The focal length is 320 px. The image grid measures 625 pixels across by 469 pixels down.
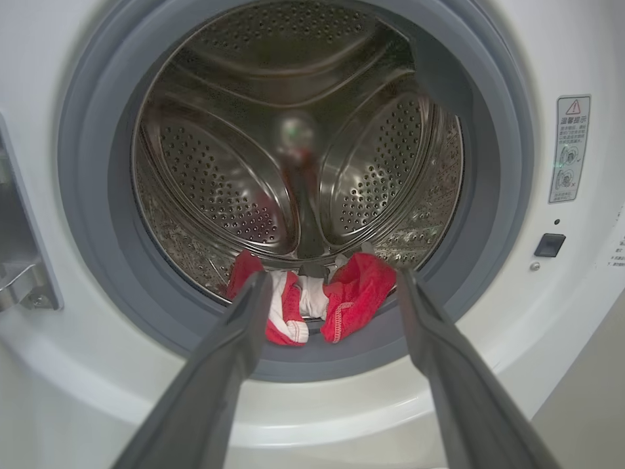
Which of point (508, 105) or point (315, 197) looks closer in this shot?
point (508, 105)

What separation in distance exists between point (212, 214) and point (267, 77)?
0.873 ft

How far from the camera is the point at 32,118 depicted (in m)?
0.196

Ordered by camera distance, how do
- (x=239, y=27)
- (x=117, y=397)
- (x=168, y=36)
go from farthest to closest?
1. (x=239, y=27)
2. (x=117, y=397)
3. (x=168, y=36)

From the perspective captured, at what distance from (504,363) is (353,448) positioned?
7.12 inches

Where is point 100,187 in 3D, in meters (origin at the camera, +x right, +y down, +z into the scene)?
(-0.138, -0.030, 0.218)

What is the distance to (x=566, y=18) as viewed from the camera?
190 millimetres

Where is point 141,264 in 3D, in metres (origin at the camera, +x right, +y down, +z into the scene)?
(-0.142, 0.025, 0.275)

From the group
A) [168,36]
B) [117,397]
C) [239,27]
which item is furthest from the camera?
[239,27]

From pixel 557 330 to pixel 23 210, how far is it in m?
0.451

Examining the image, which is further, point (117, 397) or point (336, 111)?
point (336, 111)

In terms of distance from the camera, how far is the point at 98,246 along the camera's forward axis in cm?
23.6

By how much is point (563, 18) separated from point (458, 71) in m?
0.067

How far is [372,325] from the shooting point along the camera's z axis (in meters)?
0.340

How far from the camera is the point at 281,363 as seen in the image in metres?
0.293

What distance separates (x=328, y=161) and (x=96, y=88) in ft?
1.442

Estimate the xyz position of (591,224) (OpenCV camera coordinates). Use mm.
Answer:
(240, -9, 259)

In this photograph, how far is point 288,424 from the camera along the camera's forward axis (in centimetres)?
32.6

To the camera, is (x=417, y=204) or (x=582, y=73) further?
(x=417, y=204)

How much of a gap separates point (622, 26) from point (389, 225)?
48.9cm

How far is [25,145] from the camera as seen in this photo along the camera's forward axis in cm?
20.3

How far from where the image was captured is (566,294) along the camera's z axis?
284mm

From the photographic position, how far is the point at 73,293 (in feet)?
0.828
